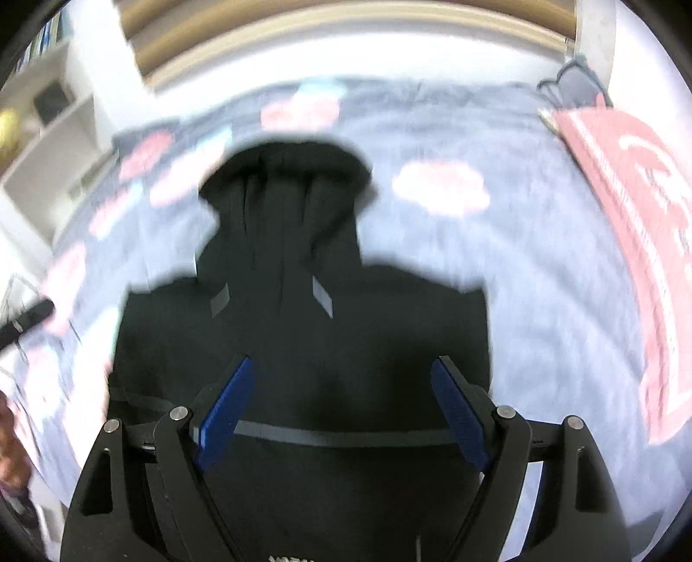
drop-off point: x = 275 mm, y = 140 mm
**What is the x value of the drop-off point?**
275 mm

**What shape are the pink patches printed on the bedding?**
They are rounded, flower-like blobs with uneven edges.

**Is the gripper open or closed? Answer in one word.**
Open

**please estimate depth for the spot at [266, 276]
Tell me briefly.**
30.1 centimeters.

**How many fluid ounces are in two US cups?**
16 fluid ounces

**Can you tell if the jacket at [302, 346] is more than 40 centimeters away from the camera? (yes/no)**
no

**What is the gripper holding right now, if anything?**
The gripper isn't holding anything.

